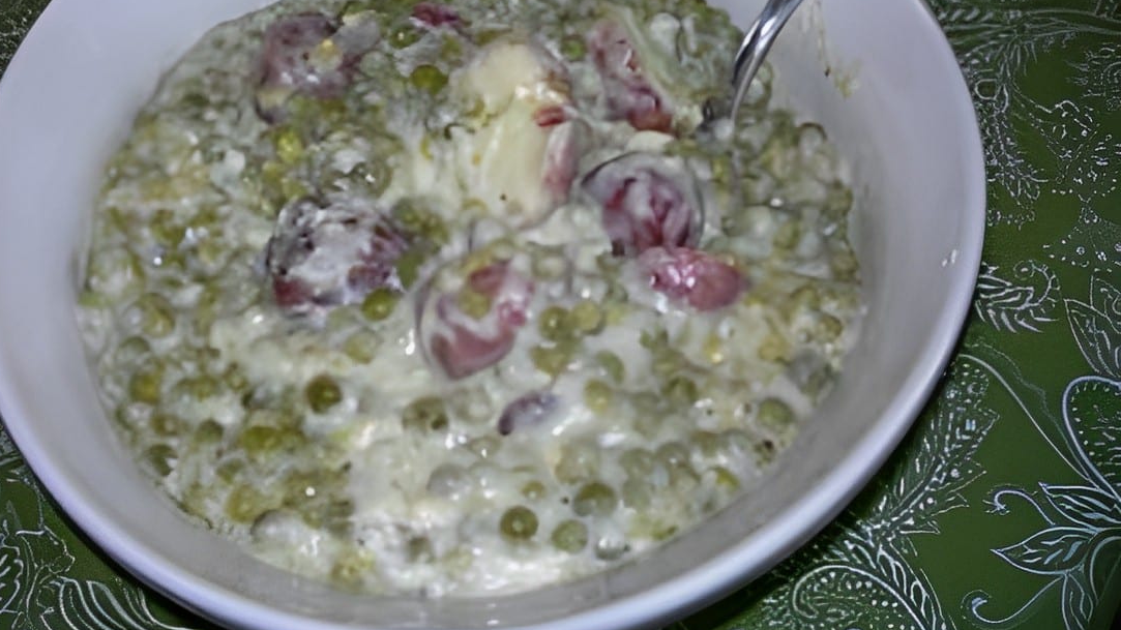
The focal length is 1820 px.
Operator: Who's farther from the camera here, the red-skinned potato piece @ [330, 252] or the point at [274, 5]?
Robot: The point at [274, 5].
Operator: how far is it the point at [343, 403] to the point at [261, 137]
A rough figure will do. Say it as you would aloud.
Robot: Three inches.
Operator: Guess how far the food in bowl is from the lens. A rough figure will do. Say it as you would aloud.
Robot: Fifteen inches.
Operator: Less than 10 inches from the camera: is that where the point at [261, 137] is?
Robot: No.
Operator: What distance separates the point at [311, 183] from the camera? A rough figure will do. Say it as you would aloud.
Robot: Sixteen inches.
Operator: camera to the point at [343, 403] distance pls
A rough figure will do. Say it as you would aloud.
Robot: Fifteen inches.
